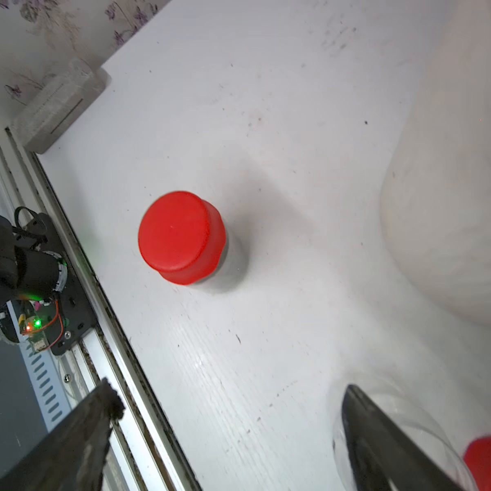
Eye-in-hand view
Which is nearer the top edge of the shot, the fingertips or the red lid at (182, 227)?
the red lid at (182, 227)
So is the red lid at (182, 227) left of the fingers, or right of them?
left
